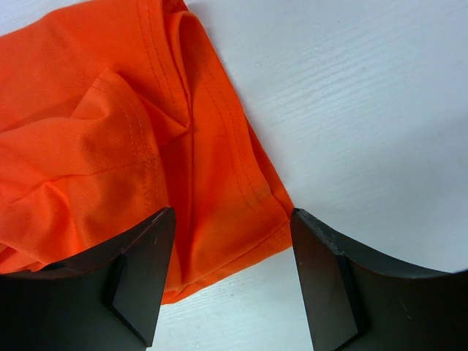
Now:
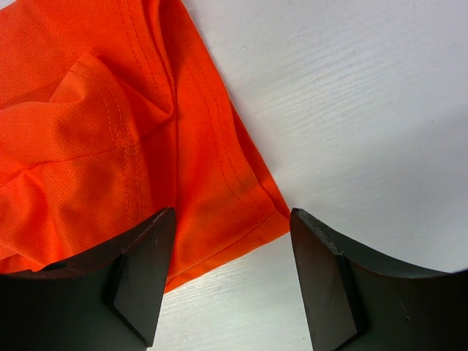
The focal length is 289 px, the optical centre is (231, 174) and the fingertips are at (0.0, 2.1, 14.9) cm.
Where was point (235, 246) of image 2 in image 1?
[248, 254]
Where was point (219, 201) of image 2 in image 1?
[233, 211]
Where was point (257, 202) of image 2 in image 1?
[270, 212]
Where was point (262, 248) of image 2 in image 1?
[275, 256]
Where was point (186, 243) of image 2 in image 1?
[202, 252]
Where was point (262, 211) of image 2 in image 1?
[275, 221]
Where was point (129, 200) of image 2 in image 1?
[149, 212]
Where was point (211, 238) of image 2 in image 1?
[226, 247]
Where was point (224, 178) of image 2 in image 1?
[239, 190]
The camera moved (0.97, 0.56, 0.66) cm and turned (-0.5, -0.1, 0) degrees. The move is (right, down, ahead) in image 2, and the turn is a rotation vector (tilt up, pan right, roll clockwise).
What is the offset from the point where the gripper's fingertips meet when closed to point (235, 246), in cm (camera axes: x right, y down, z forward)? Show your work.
Same point in image 1: (248, 254)
Lens distortion: small, but the parallax is too slight for a reliable depth
Depth ≈ 18.9 cm
Right of the camera = (x − centre x) × depth ÷ focal length = (235 − 231) × 18.9 ÷ 289 = 0.3 cm
Down from the camera = (y − centre y) × depth ÷ focal length = (246 − 174) × 18.9 ÷ 289 = 4.7 cm
From the fingertips = (right, down, depth) − fingertips = (0.3, 4.7, 18.9) − (0.0, 2.1, 14.9) = (0.3, 2.6, 4.0) cm
Between the fingers? no
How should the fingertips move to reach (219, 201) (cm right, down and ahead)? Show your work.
Same point in image 1: (233, 211)
Lens distortion: small
With the camera's turn undone = (233, 211) rotated by (0.5, 0.1, 0) degrees = (234, 208)
Parallax in x = 234 − 219 = 15 px
Pixels from centre = 234 − 231 = 3 px
Depth = (focal length × move right − pixels from centre × move ahead) ÷ parallax = (289 × 0.97 − 3 × 0.66) ÷ 15 = (280.33 − 1.98) ÷ 15 = 278.35 ÷ 15 = 18.6 cm
Right of the camera = (x − centre x) × depth ÷ focal length = (219 − 231) × 18.6 ÷ 289 = -0.8 cm
Down from the camera = (y − centre y) × depth ÷ focal length = (201 − 174) × 18.6 ÷ 289 = 1.7 cm
From the fingertips = (right, down, depth) − fingertips = (-0.8, 1.7, 18.6) − (0.0, 2.1, 14.9) = (-0.8, -0.4, 3.7) cm
Between the fingers? no
